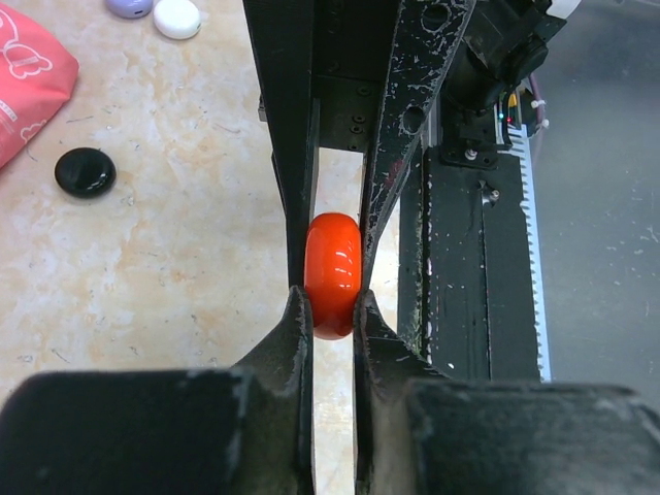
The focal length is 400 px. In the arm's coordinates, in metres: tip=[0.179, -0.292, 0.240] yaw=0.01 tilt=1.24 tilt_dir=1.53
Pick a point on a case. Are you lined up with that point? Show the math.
Case: at (333, 272)
Spot straight below the gripper: (337, 299)
Offset right in the picture ≈ -0.003 m
Offset up in the picture ≈ 0.005 m
Picture right, in the arm's axes = (cos(yaw), sin(yaw)) = (cos(0.01), sin(0.01)) = (1.000, 0.010)
Picture up, in the arm's axes = (-sin(yaw), cos(yaw)) = (-0.010, 1.000)
Move = offset right × picture right + offset up × picture up = -0.003 × (1.000, 0.010) + 0.005 × (-0.010, 1.000) = (-0.003, 0.005) m
Goal = tip + move = (0.179, -0.292) + (-0.003, 0.005) = (0.176, -0.287) m
Distance to move = √((-0.003)² + 0.005²) = 0.006 m
Lined up (within 0.02 m)? 0.006 < 0.02, so yes
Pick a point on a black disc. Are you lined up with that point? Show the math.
Black disc: at (85, 172)
Spot straight below the gripper: (337, 299)
Offset right in the picture ≈ -0.205 m
Offset up in the picture ≈ 0.154 m
Picture right, in the arm's axes = (cos(yaw), sin(yaw)) = (cos(0.01), sin(0.01)) = (1.000, 0.010)
Picture up, in the arm's axes = (-sin(yaw), cos(yaw)) = (-0.010, 1.000)
Move = offset right × picture right + offset up × picture up = -0.205 × (1.000, 0.010) + 0.154 × (-0.010, 1.000) = (-0.207, 0.152) m
Goal = tip + move = (0.179, -0.292) + (-0.207, 0.152) = (-0.028, -0.140) m
Distance to move = √((-0.207)² + 0.152²) = 0.257 m
Lined up (within 0.02 m)? 0.257 ≥ 0.02, so no
